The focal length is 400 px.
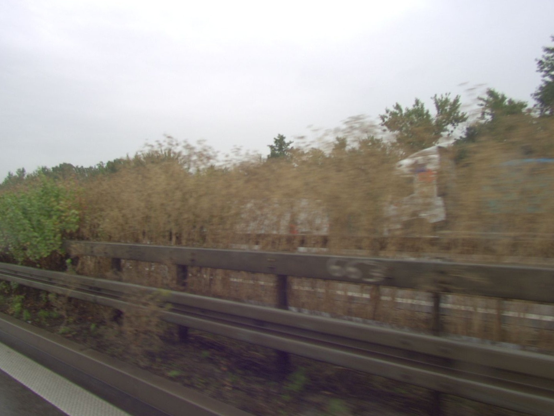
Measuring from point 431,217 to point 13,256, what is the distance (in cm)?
646

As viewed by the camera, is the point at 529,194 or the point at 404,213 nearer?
the point at 529,194

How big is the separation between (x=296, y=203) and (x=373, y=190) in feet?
2.11

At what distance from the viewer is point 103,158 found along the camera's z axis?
6.60 metres

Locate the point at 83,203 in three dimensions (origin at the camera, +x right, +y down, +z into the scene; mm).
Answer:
(-2877, -71, 5741)

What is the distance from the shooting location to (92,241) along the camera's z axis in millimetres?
5630

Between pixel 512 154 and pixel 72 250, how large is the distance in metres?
5.19

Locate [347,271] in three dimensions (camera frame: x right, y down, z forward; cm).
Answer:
(51, 45, 297)

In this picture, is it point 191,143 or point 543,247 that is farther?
point 191,143

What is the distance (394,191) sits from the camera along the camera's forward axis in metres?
3.13

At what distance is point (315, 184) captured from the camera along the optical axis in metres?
3.66

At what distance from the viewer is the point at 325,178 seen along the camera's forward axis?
12.3 ft

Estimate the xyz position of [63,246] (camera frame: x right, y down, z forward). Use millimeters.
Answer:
(-3074, 535, 5513)

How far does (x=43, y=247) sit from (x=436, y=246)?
197 inches

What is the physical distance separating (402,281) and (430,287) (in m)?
0.18

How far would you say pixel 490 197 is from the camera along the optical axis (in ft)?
9.81

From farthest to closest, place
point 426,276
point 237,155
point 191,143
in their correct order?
point 237,155 → point 191,143 → point 426,276

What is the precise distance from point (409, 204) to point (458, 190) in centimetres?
39

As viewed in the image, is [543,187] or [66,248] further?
[66,248]

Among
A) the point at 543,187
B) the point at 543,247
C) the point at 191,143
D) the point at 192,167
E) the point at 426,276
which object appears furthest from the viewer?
the point at 192,167

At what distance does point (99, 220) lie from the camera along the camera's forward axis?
570 centimetres

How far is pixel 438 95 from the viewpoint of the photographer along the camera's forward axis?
3669 mm

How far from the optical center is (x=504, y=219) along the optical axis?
9.46 ft
